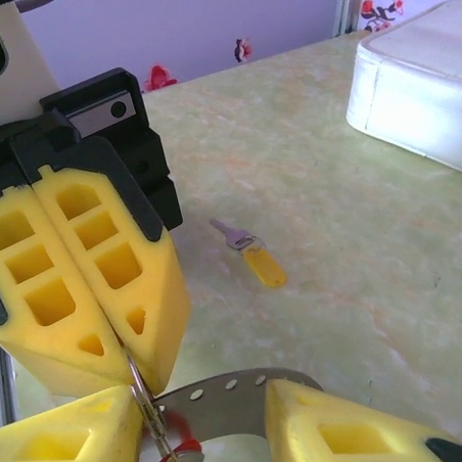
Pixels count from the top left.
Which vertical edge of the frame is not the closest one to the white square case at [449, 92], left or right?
Left.
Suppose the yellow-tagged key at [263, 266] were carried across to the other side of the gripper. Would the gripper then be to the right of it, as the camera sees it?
Yes.
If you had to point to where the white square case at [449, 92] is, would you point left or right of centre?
Right.
